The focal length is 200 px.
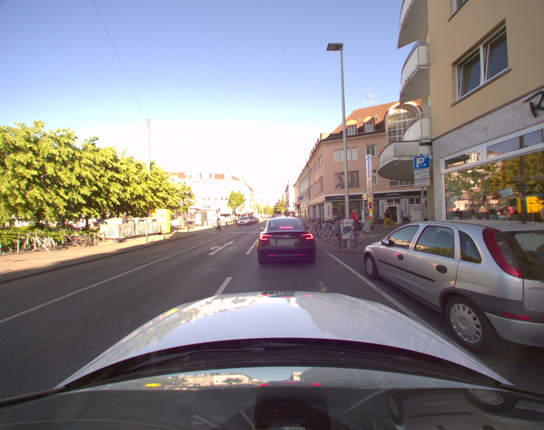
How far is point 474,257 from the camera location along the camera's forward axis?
2295 mm

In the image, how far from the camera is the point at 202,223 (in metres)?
37.0

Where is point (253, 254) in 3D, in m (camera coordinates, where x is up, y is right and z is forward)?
(-1.56, -0.88, 7.82)

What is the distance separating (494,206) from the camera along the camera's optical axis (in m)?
6.29

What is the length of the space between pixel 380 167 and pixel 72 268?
1336 centimetres

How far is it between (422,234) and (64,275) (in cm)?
923

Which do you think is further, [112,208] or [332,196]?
[332,196]

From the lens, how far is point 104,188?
13753 millimetres

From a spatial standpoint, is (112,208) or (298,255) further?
(112,208)

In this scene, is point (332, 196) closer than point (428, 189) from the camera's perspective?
No

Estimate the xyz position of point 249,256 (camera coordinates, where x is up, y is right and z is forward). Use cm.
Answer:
(-157, -96, 753)

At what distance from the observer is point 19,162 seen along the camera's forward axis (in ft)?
32.6

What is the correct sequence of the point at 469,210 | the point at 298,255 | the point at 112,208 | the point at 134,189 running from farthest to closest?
the point at 134,189
the point at 112,208
the point at 469,210
the point at 298,255

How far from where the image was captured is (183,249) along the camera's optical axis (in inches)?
395

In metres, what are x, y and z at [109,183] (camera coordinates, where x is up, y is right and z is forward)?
(2.07, -11.67, 14.27)

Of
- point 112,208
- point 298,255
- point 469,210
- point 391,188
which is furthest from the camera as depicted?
point 391,188

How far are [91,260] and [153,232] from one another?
9.68 m

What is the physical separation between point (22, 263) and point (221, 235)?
10.3 m

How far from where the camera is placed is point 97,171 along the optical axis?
1339 centimetres

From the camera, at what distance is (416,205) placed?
936 inches

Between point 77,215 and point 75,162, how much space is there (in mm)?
3258

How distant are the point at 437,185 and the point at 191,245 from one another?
12.2 meters

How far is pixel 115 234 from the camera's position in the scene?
14.1 meters
